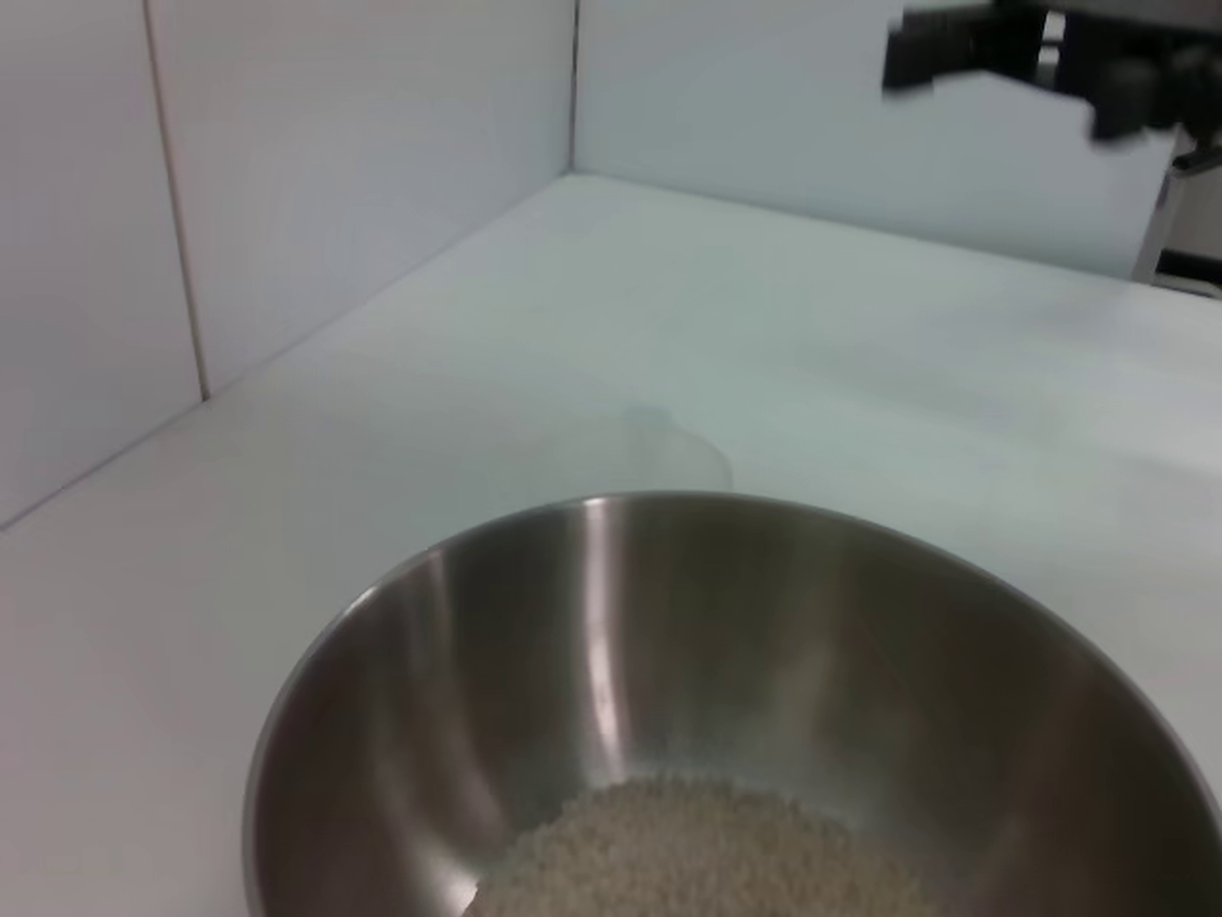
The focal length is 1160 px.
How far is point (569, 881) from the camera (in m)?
0.342
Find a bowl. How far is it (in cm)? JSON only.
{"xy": [480, 652], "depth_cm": 34.4}
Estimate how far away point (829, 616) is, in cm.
36.4
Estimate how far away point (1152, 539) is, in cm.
51.1
